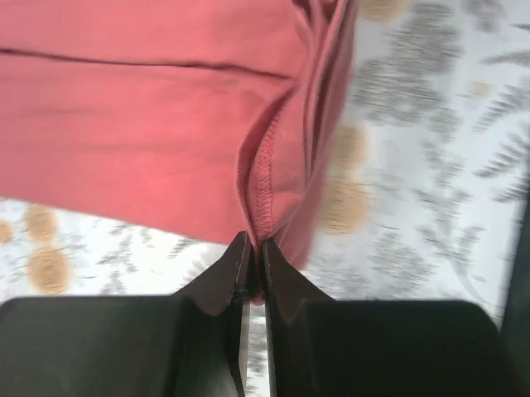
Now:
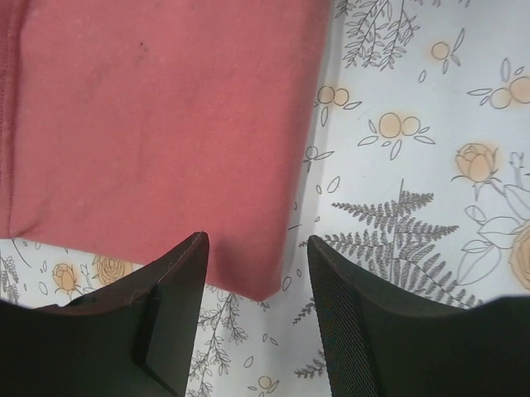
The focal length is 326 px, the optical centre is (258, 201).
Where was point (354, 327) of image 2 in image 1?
on the gripper
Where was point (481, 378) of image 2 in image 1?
on the gripper
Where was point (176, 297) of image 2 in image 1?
on the gripper
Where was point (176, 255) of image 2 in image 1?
on the gripper
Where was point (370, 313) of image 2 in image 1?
on the gripper
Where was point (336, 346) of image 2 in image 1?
on the gripper
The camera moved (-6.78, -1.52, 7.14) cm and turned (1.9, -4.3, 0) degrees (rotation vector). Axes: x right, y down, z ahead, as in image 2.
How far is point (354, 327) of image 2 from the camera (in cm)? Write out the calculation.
Same point in image 1: it moves with the camera, so can't triangulate
Depth by eye ~ 7.6 cm
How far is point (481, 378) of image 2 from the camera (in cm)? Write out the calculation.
Same point in image 1: it moves with the camera, so can't triangulate
Depth by eye ~ 3.8 cm
